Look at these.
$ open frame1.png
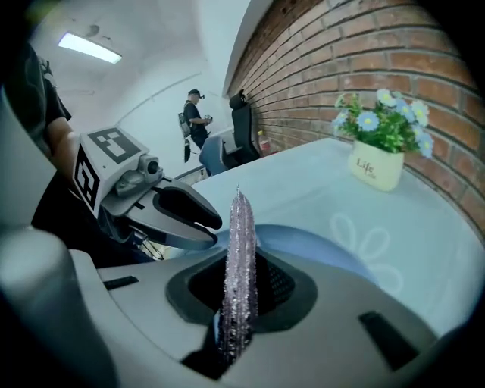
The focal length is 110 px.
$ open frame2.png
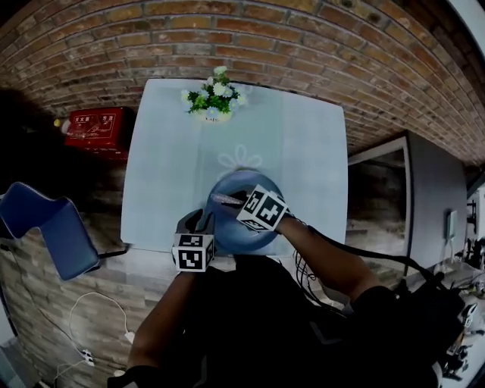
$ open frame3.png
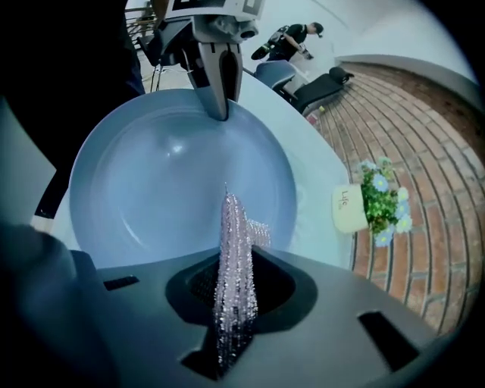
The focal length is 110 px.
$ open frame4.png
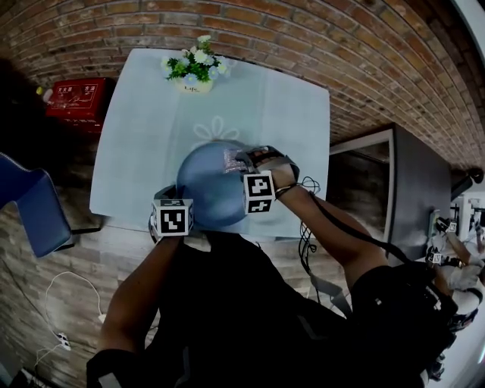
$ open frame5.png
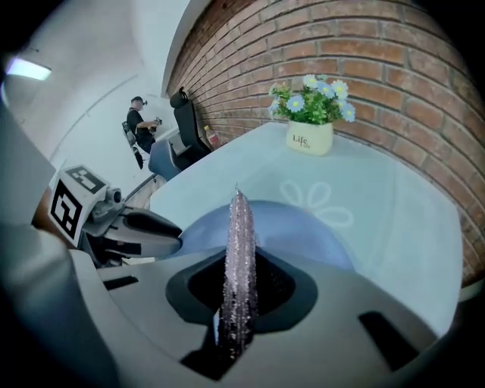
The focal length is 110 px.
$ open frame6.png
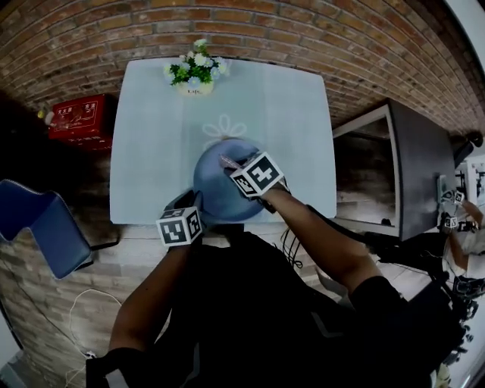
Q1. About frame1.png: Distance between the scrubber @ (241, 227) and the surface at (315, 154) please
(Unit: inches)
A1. About 13.7 inches

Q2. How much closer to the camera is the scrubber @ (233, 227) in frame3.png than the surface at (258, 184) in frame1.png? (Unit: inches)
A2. 7.3 inches

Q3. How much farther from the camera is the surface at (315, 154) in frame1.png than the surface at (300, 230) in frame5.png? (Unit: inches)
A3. 6.9 inches

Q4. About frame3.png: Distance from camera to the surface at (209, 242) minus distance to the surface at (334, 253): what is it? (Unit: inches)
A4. About -3.7 inches

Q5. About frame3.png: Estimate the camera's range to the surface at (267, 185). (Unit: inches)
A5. About 6.1 inches

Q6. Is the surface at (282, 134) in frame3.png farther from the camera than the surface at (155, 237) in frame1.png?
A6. Yes

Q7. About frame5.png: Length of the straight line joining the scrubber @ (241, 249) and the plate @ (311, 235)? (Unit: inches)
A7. About 4.4 inches

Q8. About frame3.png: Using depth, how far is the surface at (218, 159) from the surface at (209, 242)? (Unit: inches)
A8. About 3.9 inches

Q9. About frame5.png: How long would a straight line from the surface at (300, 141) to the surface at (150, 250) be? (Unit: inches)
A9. About 13.6 inches

